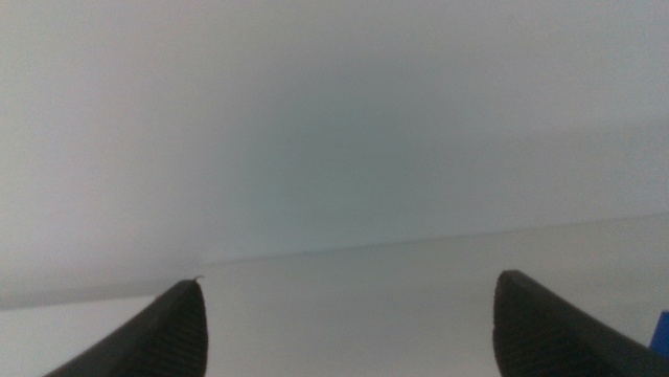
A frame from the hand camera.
* **point 183,26 observed depth (centimeters):** 58
* **point 248,243 observed depth (centimeters):** 76
* **point 20,351 observed depth (centimeters):** 65
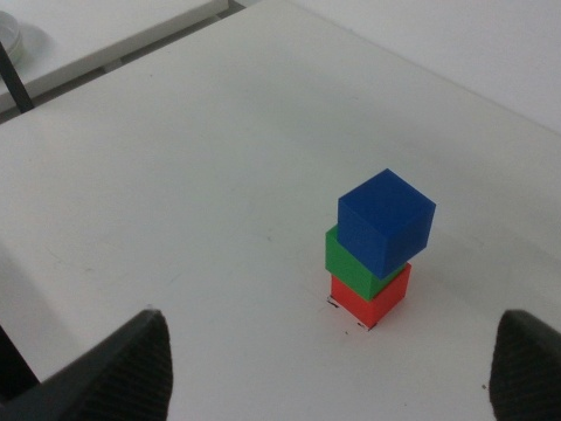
* **point 473,133 observed depth (centimeters):** 65
* **point 157,50 observed depth (centimeters):** 79
* **point 214,95 observed depth (centimeters):** 71
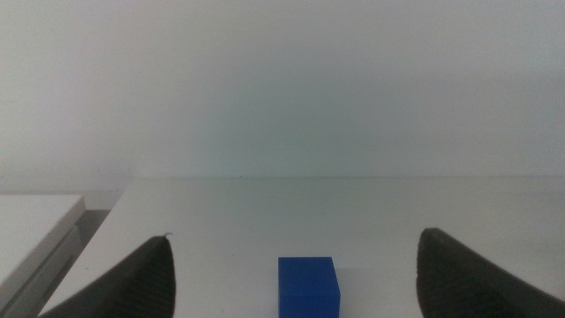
* **point 176,225 observed depth (centimeters):** 52
* **point 95,217 observed depth (centimeters):** 61
* **point 7,231 observed depth (centimeters):** 50
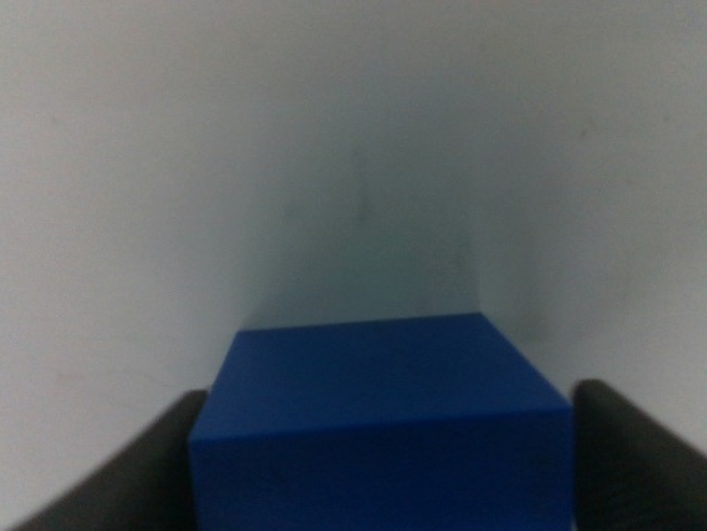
* **point 121,393 observed depth (centimeters):** 15
* **point 41,260 observed depth (centimeters):** 14
* **point 41,452 observed depth (centimeters):** 15
